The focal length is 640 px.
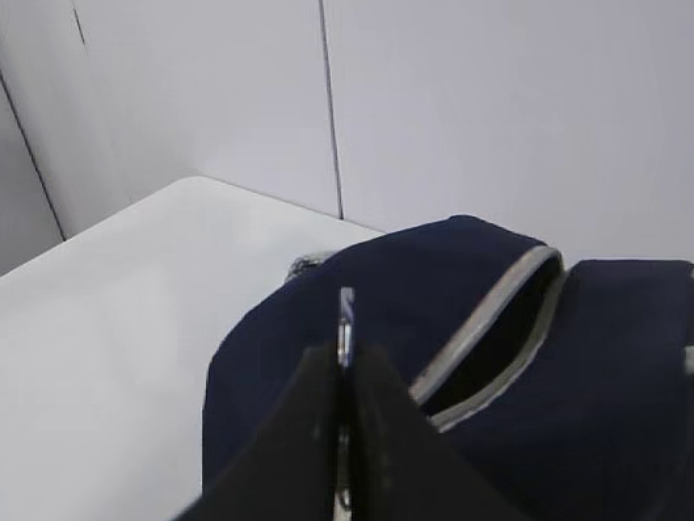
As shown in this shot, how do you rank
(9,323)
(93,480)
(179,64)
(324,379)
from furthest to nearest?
(179,64), (9,323), (93,480), (324,379)

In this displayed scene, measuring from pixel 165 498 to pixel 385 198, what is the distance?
0.391 metres

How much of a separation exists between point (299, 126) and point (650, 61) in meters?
0.382

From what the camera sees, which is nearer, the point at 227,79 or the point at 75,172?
the point at 227,79

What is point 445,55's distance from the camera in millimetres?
582

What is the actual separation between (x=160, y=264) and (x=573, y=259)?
0.435m

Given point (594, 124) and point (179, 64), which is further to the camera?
point (179, 64)

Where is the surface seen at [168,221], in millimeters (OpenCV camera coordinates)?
(-222, -49, 802)

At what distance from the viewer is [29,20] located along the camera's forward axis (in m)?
0.972

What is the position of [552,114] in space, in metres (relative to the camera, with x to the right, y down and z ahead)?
(0.175, -0.124, 0.547)

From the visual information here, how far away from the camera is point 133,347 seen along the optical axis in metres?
0.586

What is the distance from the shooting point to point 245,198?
0.837 meters

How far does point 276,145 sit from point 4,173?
634 millimetres

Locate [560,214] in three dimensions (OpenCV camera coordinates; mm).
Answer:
(196, -42, 591)

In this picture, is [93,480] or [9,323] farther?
[9,323]

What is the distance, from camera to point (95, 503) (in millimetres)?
447

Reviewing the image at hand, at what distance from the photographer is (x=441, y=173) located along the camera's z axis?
0.649m

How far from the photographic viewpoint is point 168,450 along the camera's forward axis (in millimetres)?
482

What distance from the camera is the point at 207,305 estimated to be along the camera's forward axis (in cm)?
64.9

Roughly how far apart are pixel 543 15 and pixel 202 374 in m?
0.407

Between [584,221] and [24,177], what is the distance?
1.009m

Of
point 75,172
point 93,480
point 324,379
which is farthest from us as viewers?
point 75,172

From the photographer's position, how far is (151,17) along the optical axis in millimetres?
801
